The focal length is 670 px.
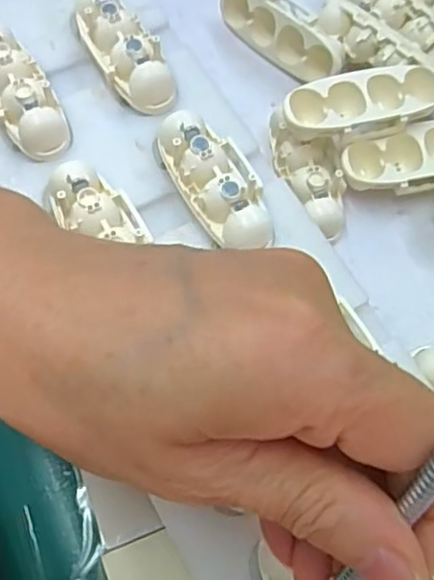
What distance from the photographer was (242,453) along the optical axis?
141 millimetres

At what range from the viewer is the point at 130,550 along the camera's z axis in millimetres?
218

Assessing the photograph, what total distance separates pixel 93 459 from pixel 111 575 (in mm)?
93

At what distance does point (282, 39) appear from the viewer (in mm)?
294

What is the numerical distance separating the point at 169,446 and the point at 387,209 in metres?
0.18

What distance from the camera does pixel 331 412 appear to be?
12.6cm

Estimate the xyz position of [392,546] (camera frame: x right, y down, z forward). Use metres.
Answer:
(0.036, 0.053, 0.137)

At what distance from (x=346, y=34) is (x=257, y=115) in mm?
52

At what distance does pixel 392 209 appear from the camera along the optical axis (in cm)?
27.7

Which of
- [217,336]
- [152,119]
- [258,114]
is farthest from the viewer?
[258,114]

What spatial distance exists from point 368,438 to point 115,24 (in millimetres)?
204

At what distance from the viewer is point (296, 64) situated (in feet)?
0.97

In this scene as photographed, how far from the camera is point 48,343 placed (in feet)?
0.44

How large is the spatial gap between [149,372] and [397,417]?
4.8cm

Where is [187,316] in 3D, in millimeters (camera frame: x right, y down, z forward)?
(-6, 5, 129)

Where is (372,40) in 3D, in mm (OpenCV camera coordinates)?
(65, -105, 286)

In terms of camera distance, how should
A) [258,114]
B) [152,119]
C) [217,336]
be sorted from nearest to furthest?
[217,336] < [152,119] < [258,114]

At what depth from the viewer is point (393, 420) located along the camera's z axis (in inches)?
5.09

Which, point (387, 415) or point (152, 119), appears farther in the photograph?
point (152, 119)

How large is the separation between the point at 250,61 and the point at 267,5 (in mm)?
25

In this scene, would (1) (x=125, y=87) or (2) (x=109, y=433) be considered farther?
(1) (x=125, y=87)

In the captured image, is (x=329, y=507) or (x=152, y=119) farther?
(x=152, y=119)

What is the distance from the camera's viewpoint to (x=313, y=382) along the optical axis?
124 mm
